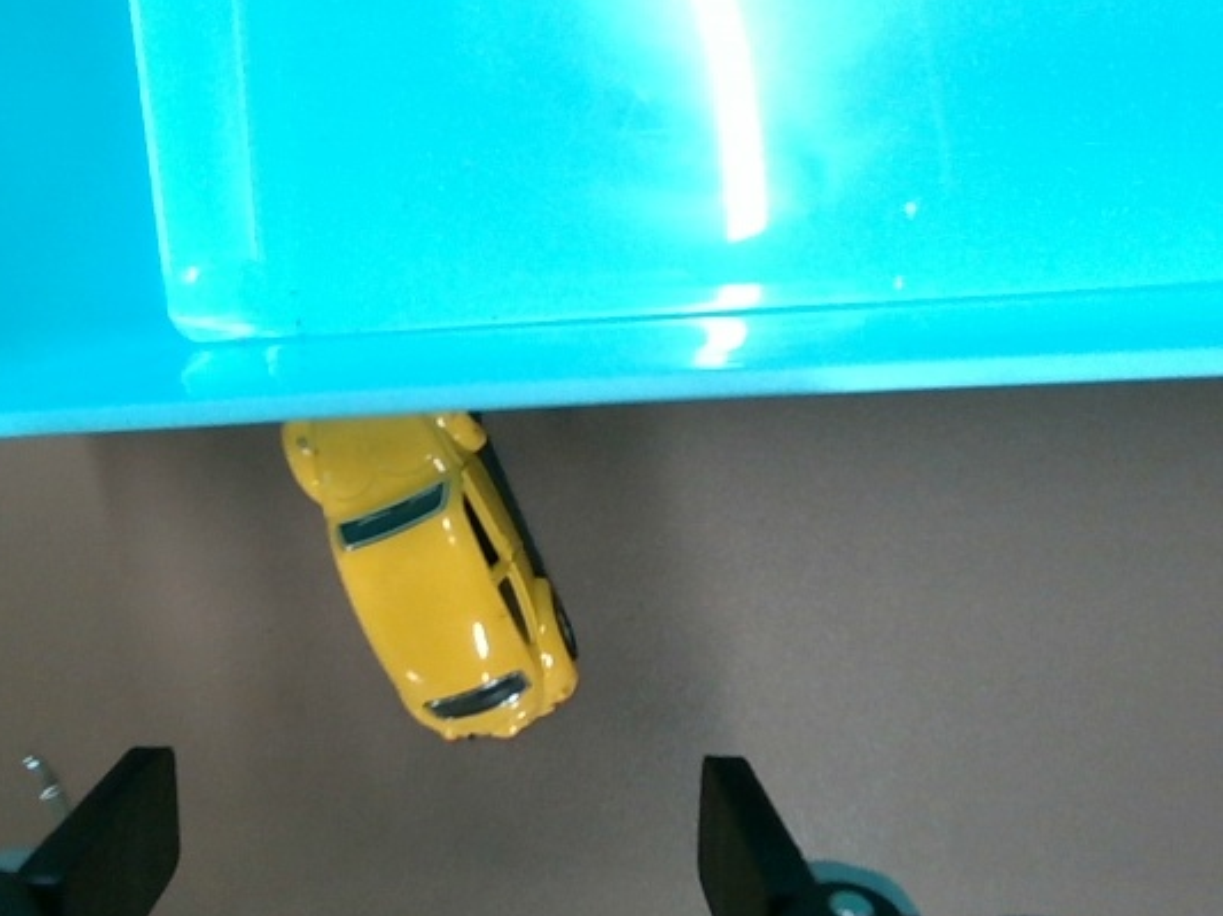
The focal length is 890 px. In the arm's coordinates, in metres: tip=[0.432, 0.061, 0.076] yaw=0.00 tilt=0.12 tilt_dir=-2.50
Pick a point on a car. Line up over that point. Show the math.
Car: pixel (455, 602)
Going straight down, the gripper lands at: (474, 688)
Offset right in the picture ≈ -0.004 m
Offset up in the picture ≈ 0.023 m
Picture right, in the arm's axes = (cos(yaw), sin(yaw)) = (cos(0.00), sin(0.00)) = (1.000, 0.000)
Picture up, in the arm's axes = (-sin(yaw), cos(yaw)) = (0.000, 1.000)
Move = offset right · picture right + offset up · picture up = -0.004 · (1.000, 0.000) + 0.023 · (0.000, 1.000) = (-0.004, 0.023) m
New position = tip + move = (0.432, 0.061) + (-0.004, 0.023) = (0.428, 0.084) m
Length of the move = √((-0.004)² + 0.023²) = 0.023 m
Lined up to begin with (within 0.02 m)? 0.023 ≥ 0.02, so no
